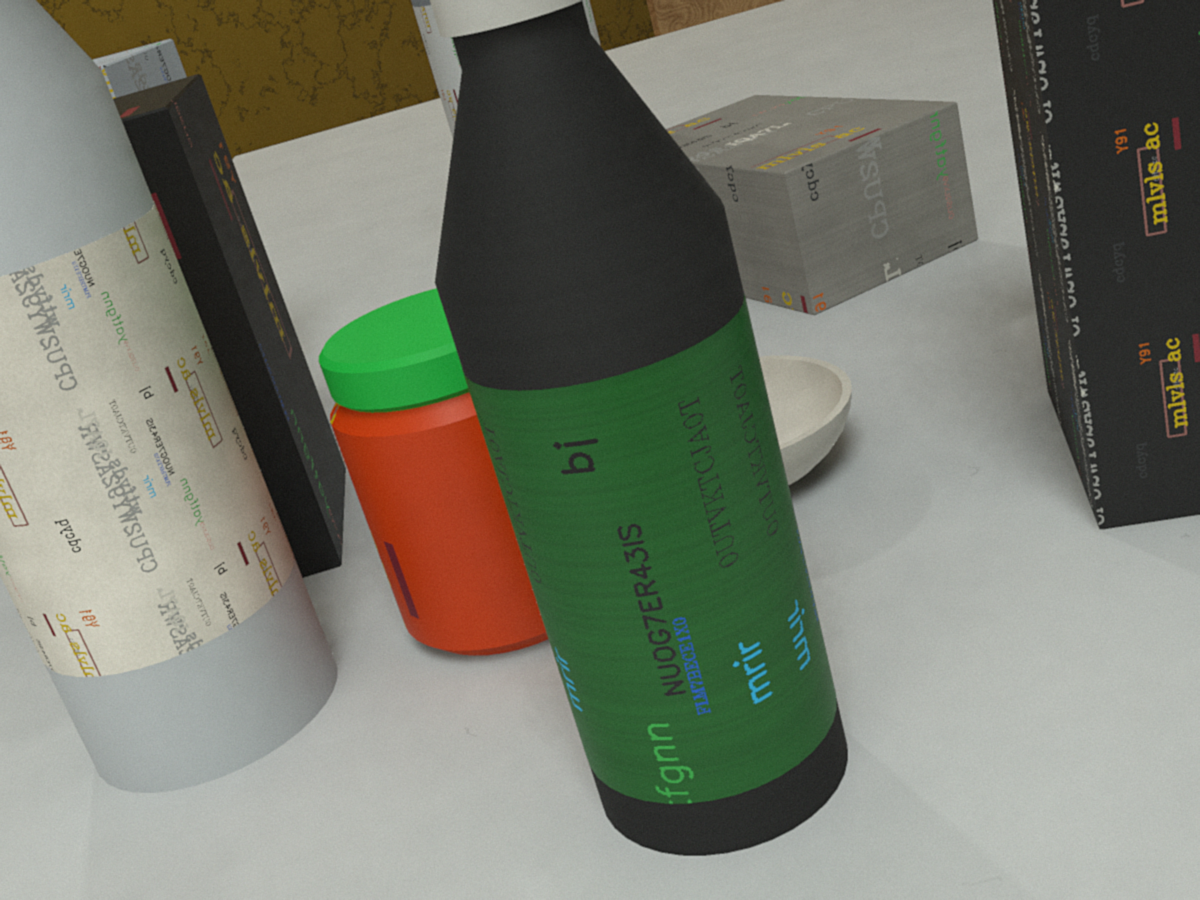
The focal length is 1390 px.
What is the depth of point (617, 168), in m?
0.258
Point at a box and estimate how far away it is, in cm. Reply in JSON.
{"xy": [833, 191], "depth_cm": 59.1}
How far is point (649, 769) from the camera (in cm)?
30.3
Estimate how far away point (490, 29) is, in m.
0.255
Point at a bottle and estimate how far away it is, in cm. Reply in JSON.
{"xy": [632, 438], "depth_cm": 26.8}
